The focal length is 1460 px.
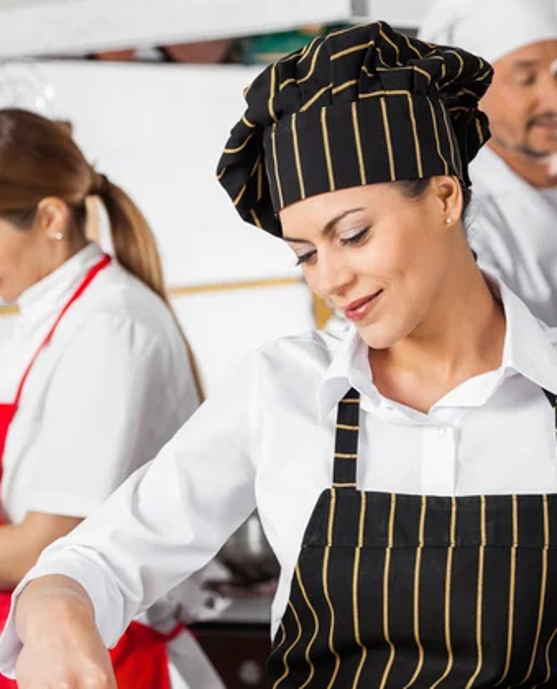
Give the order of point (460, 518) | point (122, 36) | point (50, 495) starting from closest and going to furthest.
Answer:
point (460, 518) → point (50, 495) → point (122, 36)

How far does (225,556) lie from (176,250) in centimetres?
80

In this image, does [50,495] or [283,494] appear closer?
[283,494]

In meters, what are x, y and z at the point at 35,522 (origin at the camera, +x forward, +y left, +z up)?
(2.28, 0.38, -0.28)

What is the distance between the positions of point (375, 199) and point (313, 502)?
352 millimetres

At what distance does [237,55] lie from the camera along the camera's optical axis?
3241mm

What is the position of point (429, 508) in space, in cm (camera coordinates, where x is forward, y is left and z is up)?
(160, -17, -18)

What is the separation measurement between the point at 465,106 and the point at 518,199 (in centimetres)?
106

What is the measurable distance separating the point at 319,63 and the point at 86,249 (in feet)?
3.24

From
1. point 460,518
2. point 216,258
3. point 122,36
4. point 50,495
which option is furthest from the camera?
point 216,258

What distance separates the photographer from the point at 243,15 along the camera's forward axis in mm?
2692

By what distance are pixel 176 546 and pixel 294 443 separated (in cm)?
19

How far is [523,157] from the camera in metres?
2.78

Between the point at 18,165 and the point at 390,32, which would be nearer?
the point at 390,32

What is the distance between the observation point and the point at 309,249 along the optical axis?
1585 millimetres

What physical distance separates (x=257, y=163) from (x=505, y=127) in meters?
1.13

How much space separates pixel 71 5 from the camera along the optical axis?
2902 mm

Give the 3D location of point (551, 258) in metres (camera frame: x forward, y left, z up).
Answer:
(2.74, -0.52, 0.16)

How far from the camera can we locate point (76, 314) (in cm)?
238

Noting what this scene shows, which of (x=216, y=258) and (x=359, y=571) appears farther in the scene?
(x=216, y=258)

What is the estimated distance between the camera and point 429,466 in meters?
1.64

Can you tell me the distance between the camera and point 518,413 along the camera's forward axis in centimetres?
166

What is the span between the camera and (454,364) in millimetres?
1704
